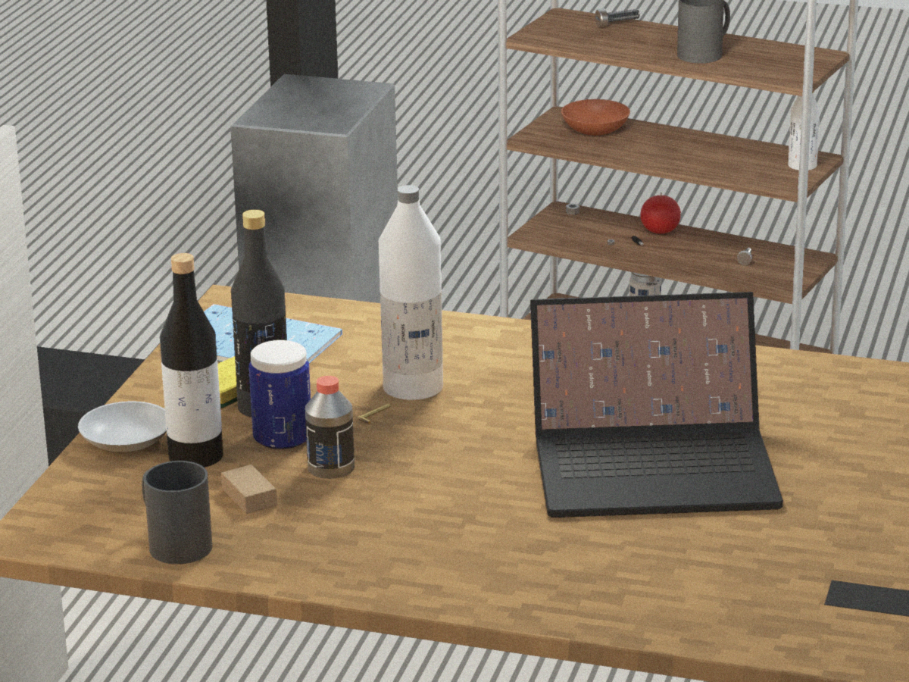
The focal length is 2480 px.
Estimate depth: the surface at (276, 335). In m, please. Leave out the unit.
3.5

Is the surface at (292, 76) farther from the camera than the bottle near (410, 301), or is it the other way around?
surface at (292, 76)

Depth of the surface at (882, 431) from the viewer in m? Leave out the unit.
3.5

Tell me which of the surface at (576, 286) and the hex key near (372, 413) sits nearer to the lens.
hex key near (372, 413)

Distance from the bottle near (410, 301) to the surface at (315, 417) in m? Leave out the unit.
0.3

